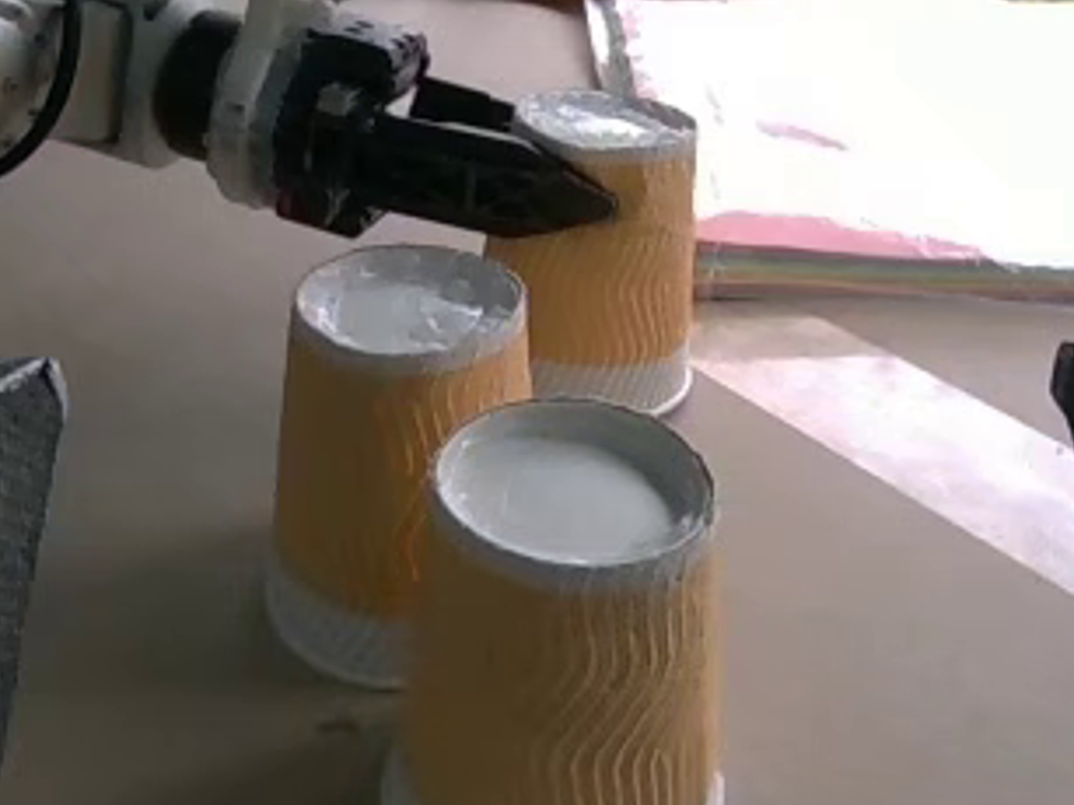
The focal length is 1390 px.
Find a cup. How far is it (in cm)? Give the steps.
Position in the image: (554, 771)
Opposite edges: (411, 652), (715, 695)
Span in pixels = √((715 - 411)² + (695 - 652)²) = 307 px
True span ≈ 5.9 cm
Distance = focal length · true span / span in pixels = 1390 · 5.9 / 307 = 26.7 cm
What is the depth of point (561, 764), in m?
0.252
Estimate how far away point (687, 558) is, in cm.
24.8
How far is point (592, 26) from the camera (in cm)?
68.1
